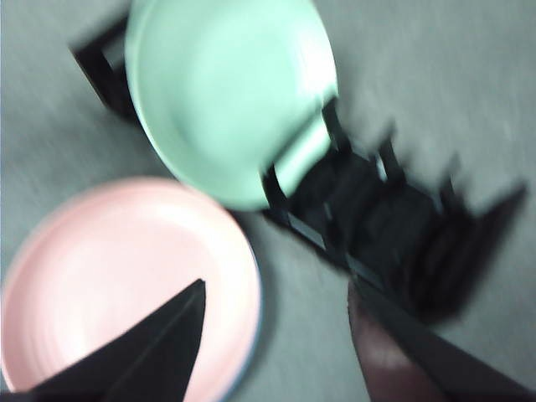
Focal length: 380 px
[request] teleop check: sideways distance from claw to the pink plate seen at <129, 243>?
[reply] Left 13.4 cm
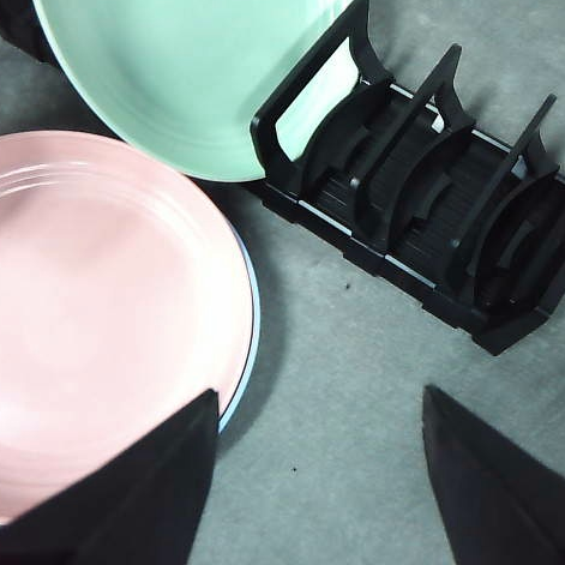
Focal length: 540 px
[request] teleop check: sideways distance from claw to the green plate seen at <176, 66>?
[reply] Left 7.9 cm
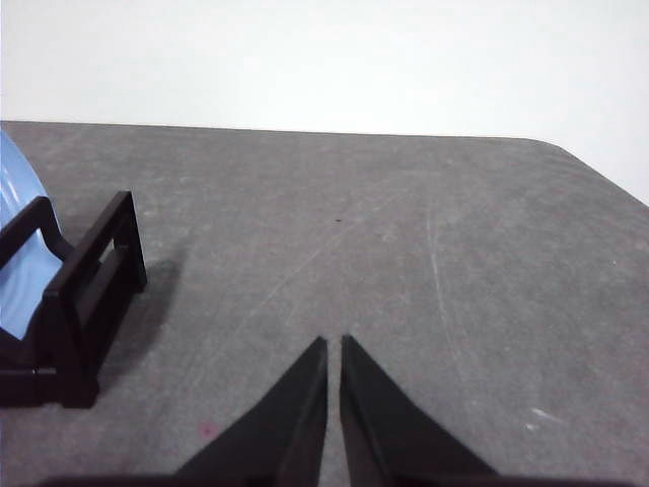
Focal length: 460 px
[request] teleop check: sideways distance from claw to the blue plate seen at <32, 268>?
[reply] Left 19.6 cm
